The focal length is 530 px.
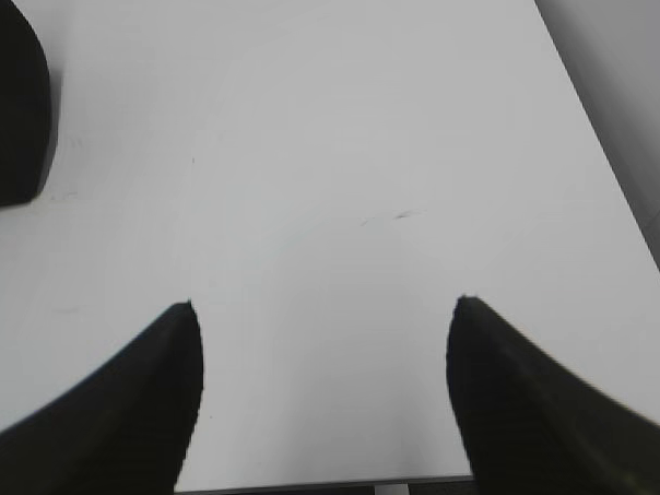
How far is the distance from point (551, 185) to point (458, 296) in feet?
0.411

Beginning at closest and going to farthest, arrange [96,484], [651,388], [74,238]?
1. [96,484]
2. [651,388]
3. [74,238]

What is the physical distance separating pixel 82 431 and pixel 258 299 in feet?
0.939

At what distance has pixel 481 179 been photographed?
412mm

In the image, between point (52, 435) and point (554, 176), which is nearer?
point (52, 435)

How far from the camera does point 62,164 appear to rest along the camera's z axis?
416mm

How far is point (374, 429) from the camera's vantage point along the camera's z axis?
1.041ft

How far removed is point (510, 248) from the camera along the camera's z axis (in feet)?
1.248

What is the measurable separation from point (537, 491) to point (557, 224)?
1.129 ft

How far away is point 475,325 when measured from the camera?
10.4 cm

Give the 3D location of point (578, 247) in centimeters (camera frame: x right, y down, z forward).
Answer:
(17.6, 0.0, 38.2)

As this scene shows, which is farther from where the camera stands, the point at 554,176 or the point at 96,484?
the point at 554,176

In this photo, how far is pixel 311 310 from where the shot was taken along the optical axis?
355 mm

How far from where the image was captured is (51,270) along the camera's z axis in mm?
369

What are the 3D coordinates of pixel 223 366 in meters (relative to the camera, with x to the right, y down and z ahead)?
(-0.066, 0.074, 0.335)

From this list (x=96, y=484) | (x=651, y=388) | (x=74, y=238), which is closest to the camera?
(x=96, y=484)

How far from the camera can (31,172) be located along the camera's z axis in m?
0.392

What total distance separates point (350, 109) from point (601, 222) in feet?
0.700

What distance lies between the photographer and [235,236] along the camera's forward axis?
38.3 centimetres

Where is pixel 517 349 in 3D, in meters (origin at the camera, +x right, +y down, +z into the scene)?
(0.033, 0.018, 0.095)

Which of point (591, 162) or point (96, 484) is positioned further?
point (591, 162)

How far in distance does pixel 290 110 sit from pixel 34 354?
0.259 metres

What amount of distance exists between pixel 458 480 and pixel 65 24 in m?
0.504
